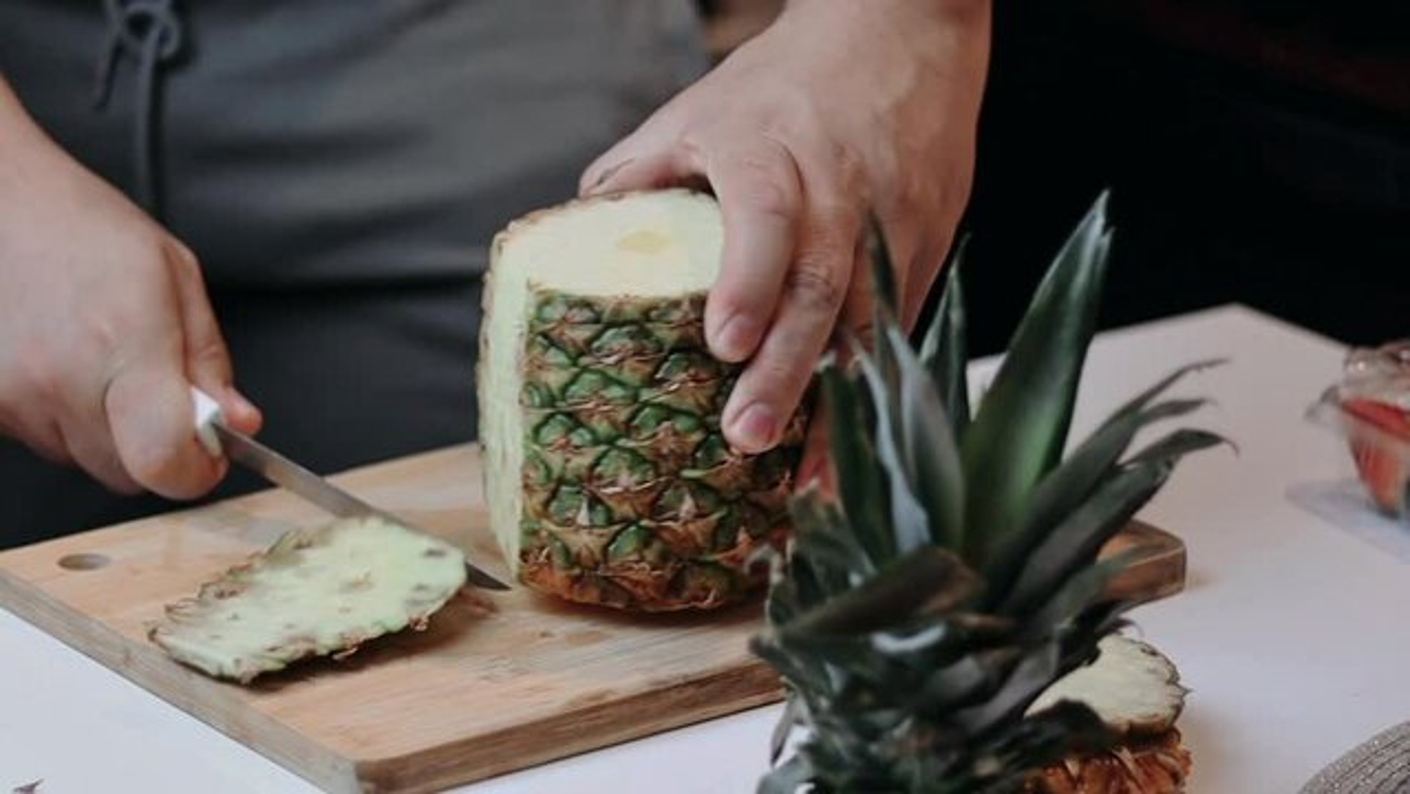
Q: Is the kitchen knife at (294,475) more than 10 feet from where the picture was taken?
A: No.
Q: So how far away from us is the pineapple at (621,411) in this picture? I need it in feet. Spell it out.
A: Four feet.
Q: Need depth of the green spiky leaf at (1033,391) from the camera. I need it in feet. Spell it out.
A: Four feet.
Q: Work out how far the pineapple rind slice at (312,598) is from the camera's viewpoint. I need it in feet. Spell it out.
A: Four feet.
